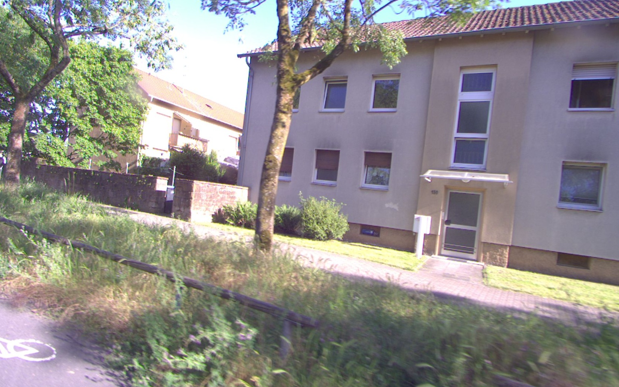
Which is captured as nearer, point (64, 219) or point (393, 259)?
point (64, 219)

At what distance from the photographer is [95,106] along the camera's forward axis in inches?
994

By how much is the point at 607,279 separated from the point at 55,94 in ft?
84.1

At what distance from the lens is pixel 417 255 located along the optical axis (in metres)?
10.9

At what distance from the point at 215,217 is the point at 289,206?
2.98 m

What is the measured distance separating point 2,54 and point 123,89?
16.4 m

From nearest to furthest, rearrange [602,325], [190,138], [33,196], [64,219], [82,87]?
1. [602,325]
2. [64,219]
3. [33,196]
4. [82,87]
5. [190,138]

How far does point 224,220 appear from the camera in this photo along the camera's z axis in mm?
14288

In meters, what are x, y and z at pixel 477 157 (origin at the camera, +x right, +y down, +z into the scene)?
(5.44, -1.11, 12.14)

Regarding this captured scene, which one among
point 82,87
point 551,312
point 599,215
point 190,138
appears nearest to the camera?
point 551,312

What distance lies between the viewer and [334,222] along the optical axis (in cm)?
1197

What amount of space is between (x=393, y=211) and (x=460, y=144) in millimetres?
3049

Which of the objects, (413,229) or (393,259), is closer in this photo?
(393,259)

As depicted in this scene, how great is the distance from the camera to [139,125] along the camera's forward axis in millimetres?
26165

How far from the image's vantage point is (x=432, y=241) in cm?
1237

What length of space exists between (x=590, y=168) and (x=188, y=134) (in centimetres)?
2708

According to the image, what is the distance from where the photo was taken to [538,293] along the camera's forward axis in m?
7.86

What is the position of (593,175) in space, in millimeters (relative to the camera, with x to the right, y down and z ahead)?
(8360, -496, 11150)

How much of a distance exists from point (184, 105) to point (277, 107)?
28.1 meters

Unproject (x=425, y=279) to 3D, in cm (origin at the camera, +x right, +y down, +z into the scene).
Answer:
(252, 181, 805)

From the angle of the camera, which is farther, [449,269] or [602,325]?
[449,269]

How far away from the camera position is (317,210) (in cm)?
1190

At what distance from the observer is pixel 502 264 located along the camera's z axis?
1148cm
